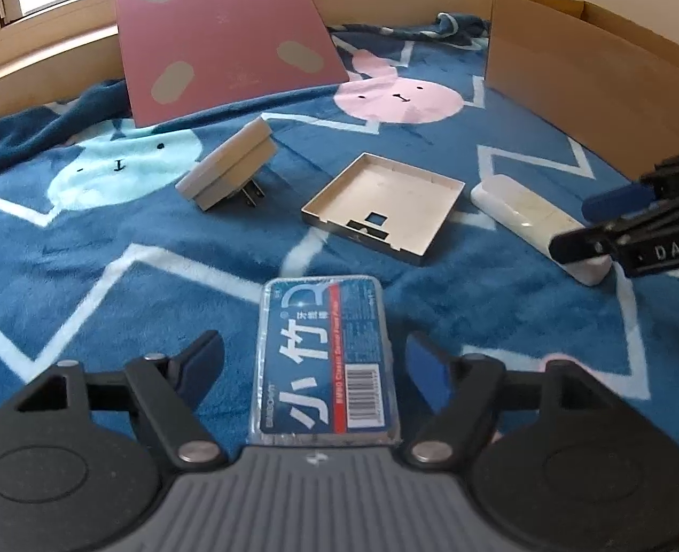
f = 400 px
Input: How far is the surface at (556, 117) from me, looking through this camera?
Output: 36.6 centimetres
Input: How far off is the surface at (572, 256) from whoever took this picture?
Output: 20.2 centimetres
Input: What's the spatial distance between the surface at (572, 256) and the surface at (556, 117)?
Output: 25.2 centimetres
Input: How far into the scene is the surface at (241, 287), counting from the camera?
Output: 22.1 centimetres
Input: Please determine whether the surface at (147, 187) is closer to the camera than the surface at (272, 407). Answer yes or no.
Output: no
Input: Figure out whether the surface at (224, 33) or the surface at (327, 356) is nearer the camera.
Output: the surface at (327, 356)
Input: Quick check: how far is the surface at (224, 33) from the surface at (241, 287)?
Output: 35.1 centimetres
